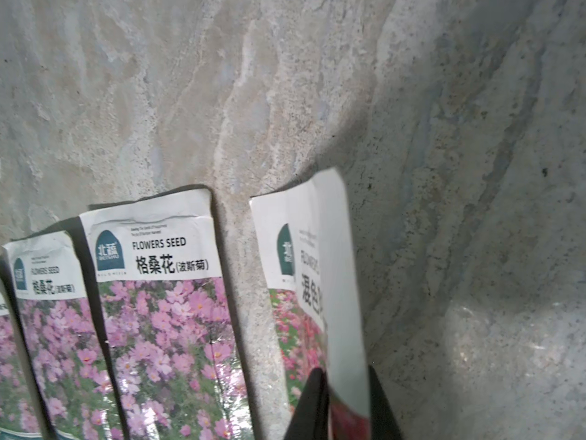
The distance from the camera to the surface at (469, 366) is 12 cm.
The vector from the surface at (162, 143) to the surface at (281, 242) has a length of 9 cm.
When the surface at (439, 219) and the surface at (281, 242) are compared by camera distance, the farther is the surface at (281, 242).
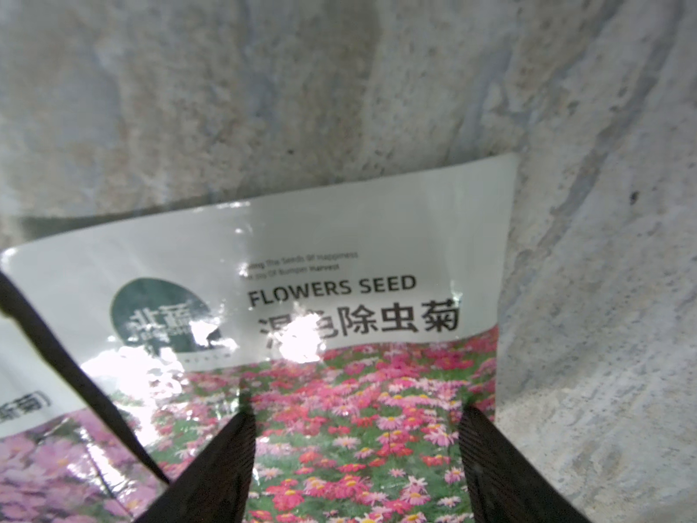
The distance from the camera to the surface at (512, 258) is 7 cm.
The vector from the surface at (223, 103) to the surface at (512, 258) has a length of 7 cm.
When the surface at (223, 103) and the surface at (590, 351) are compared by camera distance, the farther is the surface at (590, 351).
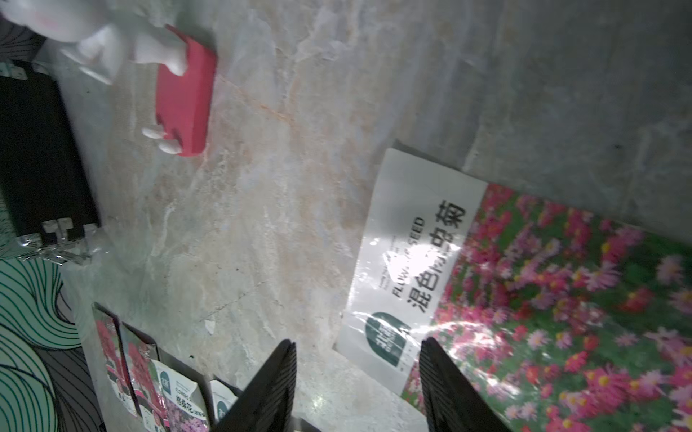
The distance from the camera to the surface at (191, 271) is 23 cm.
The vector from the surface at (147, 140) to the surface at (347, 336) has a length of 24 cm.
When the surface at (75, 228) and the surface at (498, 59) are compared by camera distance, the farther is the surface at (75, 228).
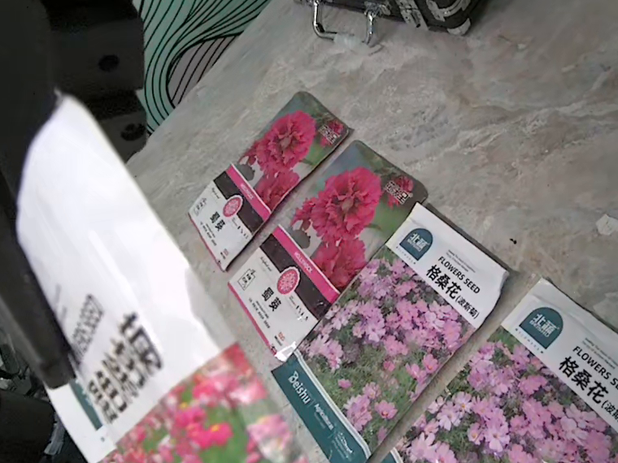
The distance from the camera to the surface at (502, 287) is 36 cm.
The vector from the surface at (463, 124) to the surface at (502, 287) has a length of 15 cm.
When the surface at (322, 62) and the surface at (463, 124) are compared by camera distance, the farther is the surface at (322, 62).
